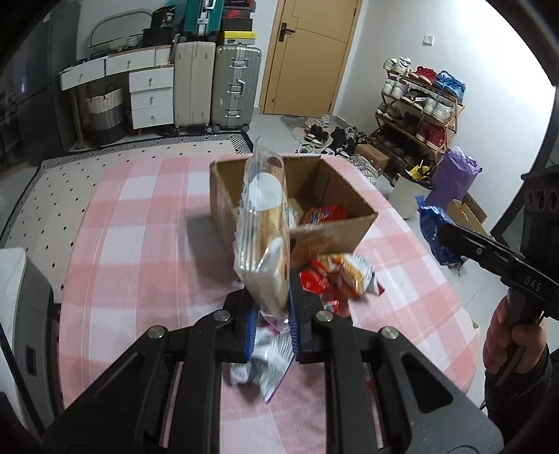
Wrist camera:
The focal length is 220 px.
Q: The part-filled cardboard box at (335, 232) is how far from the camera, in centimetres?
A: 31.8
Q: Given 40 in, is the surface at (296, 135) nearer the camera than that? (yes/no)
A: no
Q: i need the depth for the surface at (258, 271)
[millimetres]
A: 76
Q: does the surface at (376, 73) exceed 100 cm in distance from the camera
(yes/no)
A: yes
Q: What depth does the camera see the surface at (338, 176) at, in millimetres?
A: 418
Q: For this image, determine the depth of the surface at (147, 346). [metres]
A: 0.057
